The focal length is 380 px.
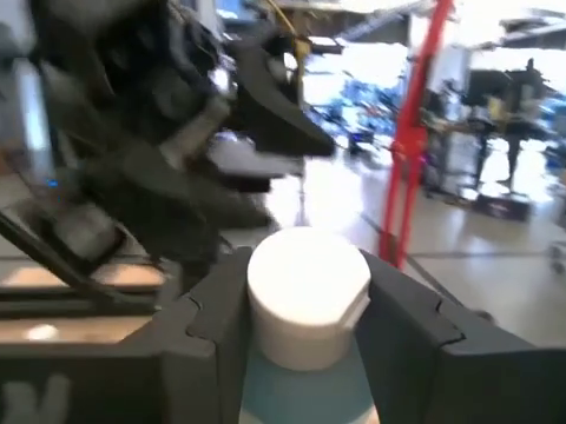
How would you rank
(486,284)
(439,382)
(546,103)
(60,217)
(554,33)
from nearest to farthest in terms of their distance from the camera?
1. (439,382)
2. (60,217)
3. (486,284)
4. (546,103)
5. (554,33)

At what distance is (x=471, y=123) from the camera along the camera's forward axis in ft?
14.302

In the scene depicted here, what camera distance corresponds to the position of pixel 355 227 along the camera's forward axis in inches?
141.33

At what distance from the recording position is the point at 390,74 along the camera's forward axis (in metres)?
5.372

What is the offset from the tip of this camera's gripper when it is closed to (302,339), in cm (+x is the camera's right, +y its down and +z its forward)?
(-0.3, 0.7, -3.1)

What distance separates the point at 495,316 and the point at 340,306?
2.597m

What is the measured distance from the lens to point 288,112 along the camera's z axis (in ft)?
0.646

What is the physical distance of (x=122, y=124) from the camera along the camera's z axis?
20.4 centimetres

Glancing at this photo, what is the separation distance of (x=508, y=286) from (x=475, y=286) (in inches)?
8.94

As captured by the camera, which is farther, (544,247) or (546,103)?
(546,103)

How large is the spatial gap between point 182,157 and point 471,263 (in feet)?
10.413

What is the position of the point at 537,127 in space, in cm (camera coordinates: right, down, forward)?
(260.5, -86.5, 396.6)

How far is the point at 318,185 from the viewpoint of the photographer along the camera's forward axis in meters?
4.998

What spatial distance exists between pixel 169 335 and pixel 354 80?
5.816 m

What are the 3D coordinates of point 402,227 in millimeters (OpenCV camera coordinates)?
(165, 22, 534)

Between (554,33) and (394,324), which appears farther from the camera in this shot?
(554,33)

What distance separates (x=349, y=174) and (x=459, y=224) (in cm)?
183.5

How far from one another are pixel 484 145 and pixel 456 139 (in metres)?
0.400

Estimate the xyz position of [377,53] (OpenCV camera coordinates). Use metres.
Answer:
(1.313, -2.198, 5.323)

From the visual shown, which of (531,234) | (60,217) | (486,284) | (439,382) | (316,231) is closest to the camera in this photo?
(439,382)

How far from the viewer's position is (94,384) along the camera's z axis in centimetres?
3.4

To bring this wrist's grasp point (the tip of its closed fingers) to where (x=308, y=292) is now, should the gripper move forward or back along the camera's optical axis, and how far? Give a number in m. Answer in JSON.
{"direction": "back", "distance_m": 0.029}

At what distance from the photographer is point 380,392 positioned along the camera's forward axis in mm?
83

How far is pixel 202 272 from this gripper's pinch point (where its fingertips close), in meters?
0.511

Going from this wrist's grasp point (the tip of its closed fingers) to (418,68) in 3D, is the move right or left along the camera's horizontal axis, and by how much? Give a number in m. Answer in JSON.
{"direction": "right", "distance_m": 0.156}

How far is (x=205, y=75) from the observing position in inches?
8.69

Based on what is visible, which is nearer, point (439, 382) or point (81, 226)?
point (439, 382)
